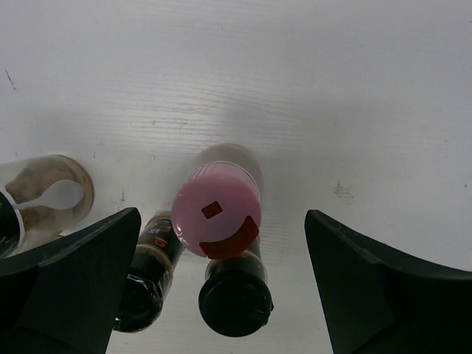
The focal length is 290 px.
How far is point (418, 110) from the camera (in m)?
0.236
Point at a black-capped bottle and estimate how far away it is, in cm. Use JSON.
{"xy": [235, 301], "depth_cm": 15.6}
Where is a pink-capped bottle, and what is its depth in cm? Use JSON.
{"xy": [216, 219], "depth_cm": 14.5}
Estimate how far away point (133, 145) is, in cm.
24.5
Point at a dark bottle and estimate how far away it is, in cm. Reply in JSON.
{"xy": [147, 276], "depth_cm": 15.7}
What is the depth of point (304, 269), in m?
0.263
